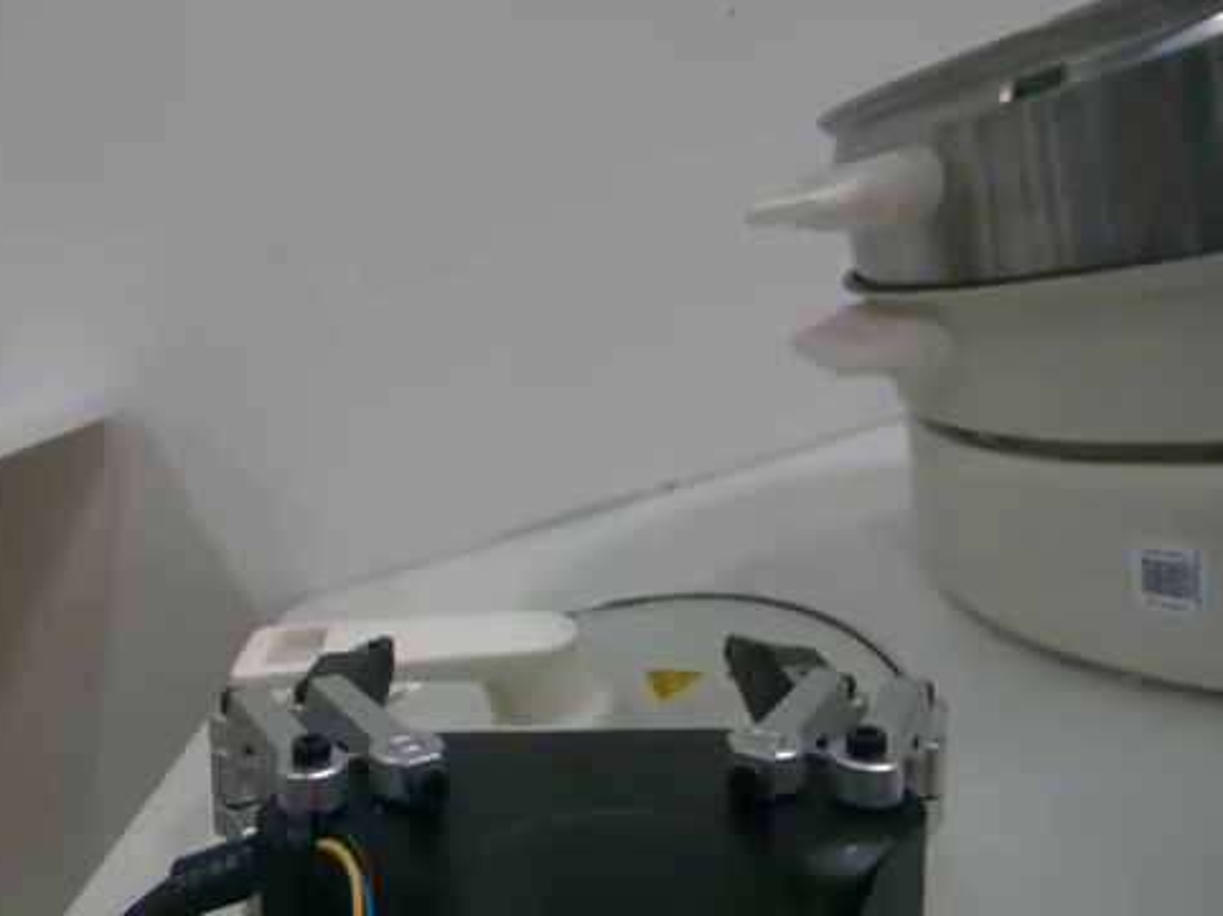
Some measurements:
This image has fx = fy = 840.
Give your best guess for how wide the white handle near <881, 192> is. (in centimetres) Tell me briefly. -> Best guess: 2.5 cm.
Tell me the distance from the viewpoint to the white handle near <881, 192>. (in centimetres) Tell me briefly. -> I'd say 28.4 cm.
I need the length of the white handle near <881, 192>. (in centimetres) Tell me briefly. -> Roughly 7.7 cm.
